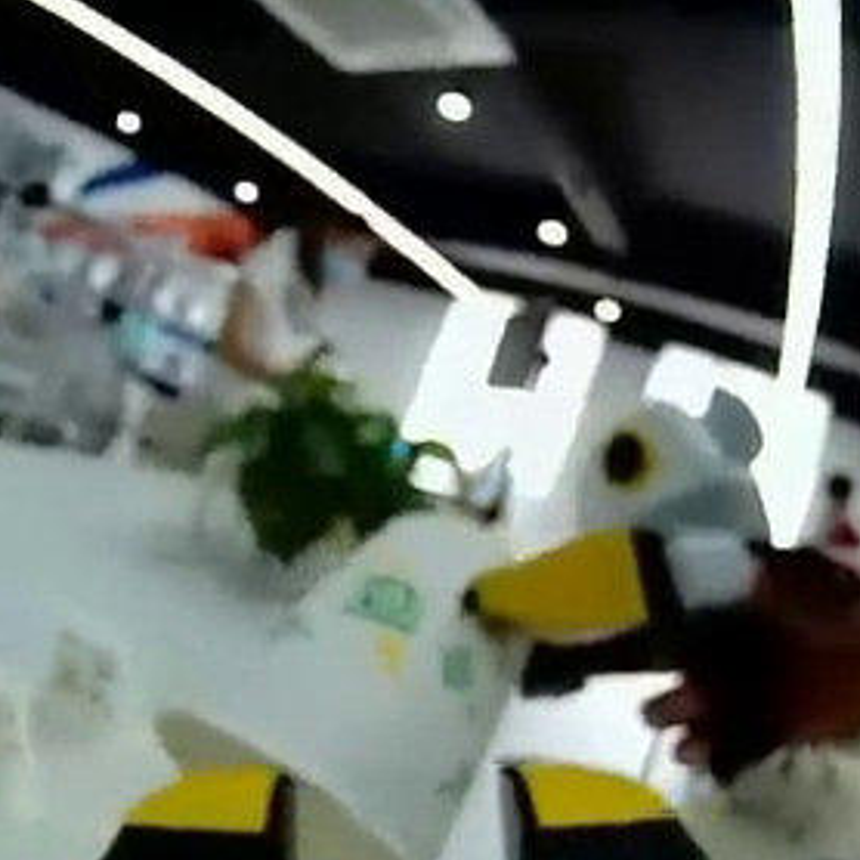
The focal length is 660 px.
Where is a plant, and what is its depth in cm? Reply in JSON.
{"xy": [326, 465], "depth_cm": 79.4}
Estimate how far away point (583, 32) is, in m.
2.27
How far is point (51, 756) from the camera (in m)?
0.37
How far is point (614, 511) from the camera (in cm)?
25.6
